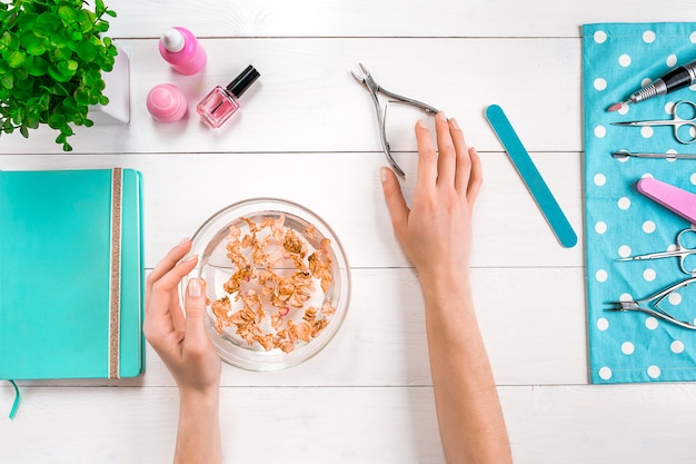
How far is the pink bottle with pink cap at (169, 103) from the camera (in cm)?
68.3
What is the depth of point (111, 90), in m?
0.69
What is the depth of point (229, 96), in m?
0.70
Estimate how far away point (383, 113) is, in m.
0.72
